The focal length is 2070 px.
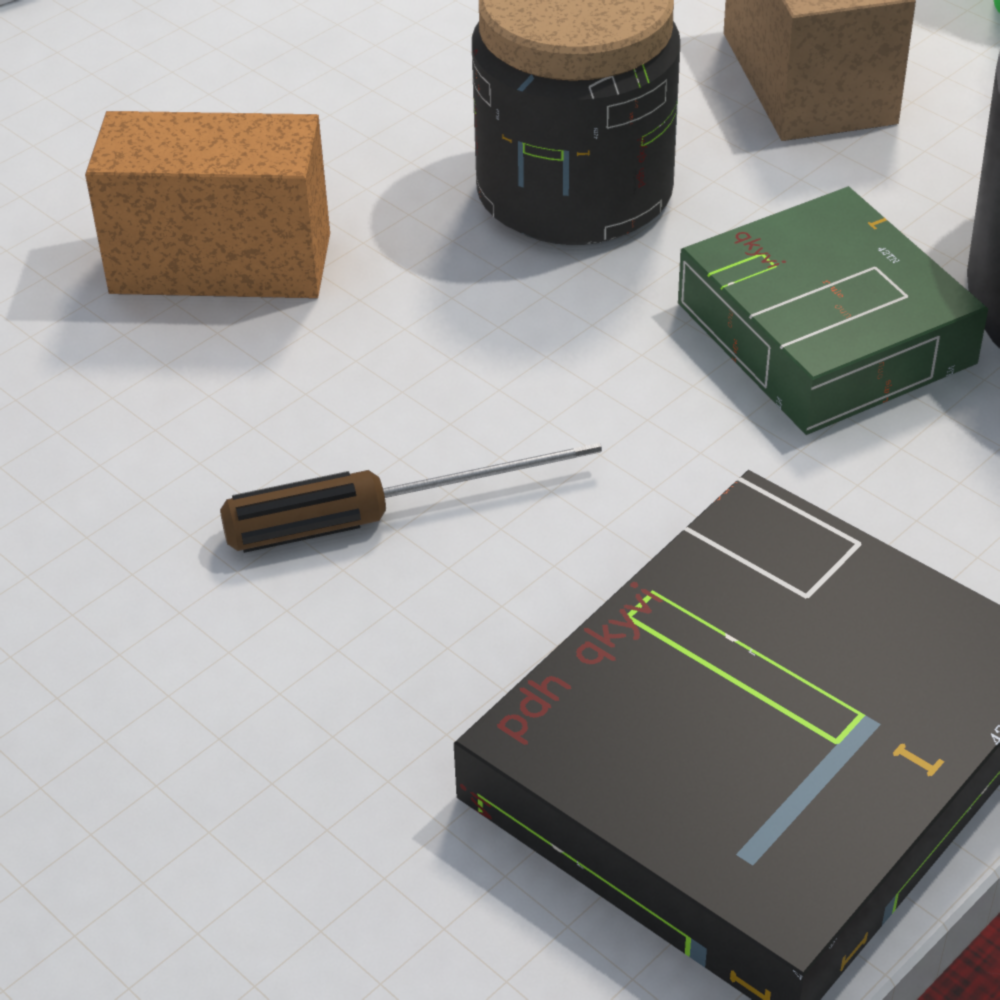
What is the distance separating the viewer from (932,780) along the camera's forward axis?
2.008 feet

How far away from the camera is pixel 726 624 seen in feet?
2.16

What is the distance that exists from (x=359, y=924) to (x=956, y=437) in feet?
0.96

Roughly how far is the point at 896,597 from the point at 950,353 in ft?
0.47

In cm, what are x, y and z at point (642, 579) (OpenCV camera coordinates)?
(4.6, 2.6, 67.2)

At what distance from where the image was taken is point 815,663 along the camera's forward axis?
645mm

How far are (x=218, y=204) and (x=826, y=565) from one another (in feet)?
0.91

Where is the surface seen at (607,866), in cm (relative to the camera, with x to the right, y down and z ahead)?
(3.2, 10.7, 60.6)

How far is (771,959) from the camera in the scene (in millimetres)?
573

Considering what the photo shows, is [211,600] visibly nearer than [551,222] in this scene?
Yes

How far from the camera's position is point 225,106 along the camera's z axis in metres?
0.92

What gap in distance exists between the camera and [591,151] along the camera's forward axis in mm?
803

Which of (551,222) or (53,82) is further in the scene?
(53,82)

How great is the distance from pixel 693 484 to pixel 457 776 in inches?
6.39

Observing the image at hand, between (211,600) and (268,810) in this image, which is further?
(211,600)

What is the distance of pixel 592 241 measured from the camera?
32.85 inches

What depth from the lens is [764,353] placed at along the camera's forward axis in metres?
0.77

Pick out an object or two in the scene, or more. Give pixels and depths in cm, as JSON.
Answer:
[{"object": "box", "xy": [210, 203], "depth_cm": 79.0}]
